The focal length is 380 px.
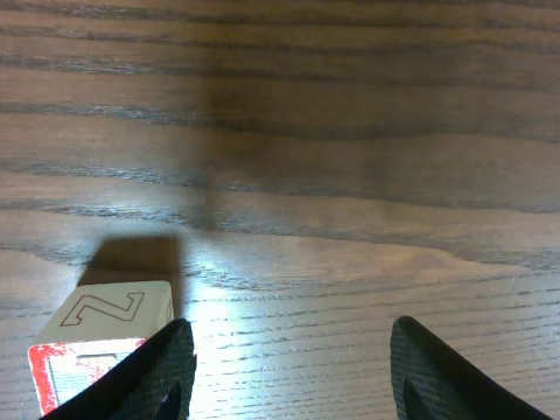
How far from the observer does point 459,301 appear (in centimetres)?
13.9

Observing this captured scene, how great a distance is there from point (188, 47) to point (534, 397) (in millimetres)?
191

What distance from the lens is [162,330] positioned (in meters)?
0.087

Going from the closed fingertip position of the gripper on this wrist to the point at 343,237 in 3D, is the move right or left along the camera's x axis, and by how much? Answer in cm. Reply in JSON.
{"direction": "right", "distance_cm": 2.0}

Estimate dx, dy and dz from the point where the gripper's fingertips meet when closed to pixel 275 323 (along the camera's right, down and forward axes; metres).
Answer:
(-0.003, 0.005, 0.038)

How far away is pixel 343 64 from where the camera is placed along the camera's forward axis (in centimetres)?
11.0

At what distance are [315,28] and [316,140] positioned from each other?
0.032 m

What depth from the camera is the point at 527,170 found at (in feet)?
0.416

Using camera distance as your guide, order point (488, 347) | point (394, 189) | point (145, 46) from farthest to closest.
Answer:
point (488, 347), point (394, 189), point (145, 46)

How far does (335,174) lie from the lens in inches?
4.71

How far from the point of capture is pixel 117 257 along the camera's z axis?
0.392 ft

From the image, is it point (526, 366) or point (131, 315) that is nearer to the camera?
point (131, 315)

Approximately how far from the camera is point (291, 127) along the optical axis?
0.114 m

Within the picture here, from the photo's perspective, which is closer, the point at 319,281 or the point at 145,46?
the point at 145,46

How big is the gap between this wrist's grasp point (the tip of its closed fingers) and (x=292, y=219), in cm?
4.2

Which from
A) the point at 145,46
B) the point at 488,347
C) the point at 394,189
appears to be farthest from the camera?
the point at 488,347

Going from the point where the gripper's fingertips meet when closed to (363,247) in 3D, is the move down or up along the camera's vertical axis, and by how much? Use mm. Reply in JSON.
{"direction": "up", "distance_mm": 22}

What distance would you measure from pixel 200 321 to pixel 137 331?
0.030 metres

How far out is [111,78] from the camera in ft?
0.342

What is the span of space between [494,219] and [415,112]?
0.162 feet

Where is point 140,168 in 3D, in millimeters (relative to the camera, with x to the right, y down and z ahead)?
(-41, -12, 112)

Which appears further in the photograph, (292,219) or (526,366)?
(526,366)

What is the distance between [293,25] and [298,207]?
0.175 ft

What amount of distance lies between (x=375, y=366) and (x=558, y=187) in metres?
0.093

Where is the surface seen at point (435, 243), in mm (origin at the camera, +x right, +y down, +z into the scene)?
(54, 12, 131)

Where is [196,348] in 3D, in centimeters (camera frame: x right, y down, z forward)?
(-2.9, 4.8, 13.2)

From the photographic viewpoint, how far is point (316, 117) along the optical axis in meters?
0.114
